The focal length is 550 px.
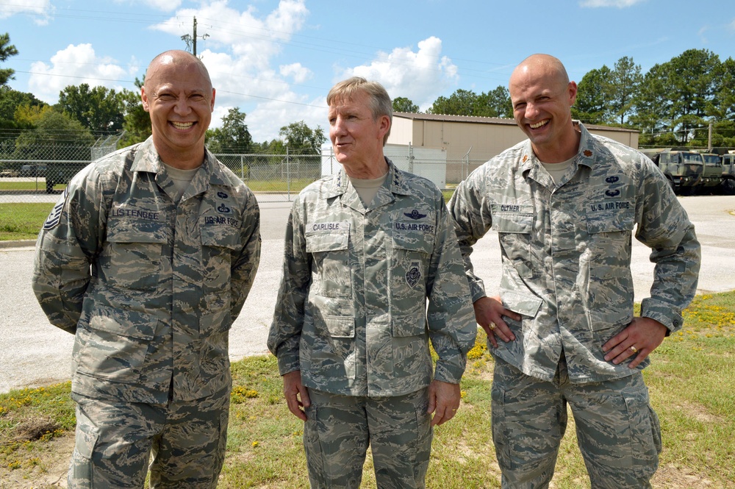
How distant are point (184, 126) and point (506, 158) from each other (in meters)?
1.55

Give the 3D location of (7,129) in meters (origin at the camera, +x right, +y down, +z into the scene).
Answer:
(-24.36, -7.76, 37.25)

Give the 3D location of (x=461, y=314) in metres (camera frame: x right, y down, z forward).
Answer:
(0.42, 0.31, 2.44)

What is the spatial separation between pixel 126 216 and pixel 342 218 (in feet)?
3.01

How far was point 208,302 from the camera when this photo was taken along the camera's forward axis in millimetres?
2465

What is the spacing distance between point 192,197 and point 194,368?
0.75 metres

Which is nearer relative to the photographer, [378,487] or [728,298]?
[378,487]

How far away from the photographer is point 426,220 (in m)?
2.45

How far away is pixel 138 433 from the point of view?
2227mm

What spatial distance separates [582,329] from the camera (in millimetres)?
2488

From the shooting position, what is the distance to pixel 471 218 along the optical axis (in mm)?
2932

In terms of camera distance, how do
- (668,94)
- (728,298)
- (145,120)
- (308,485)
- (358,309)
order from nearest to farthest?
(358,309) < (308,485) < (728,298) < (145,120) < (668,94)

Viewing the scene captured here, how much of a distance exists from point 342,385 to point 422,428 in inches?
15.8

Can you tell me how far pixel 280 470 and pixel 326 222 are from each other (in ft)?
5.96

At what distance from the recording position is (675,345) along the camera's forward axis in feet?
19.3

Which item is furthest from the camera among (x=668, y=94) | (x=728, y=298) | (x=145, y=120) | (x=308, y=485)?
(x=668, y=94)

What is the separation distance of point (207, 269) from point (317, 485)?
3.56 feet

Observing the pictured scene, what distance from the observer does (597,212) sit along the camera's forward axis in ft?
8.22

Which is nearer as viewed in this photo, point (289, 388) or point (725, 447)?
point (289, 388)

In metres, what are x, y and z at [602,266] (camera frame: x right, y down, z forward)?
(1.07, 0.10, 2.50)

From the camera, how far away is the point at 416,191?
2.48 metres

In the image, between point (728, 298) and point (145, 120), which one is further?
point (145, 120)

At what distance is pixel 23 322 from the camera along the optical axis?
6.07 m
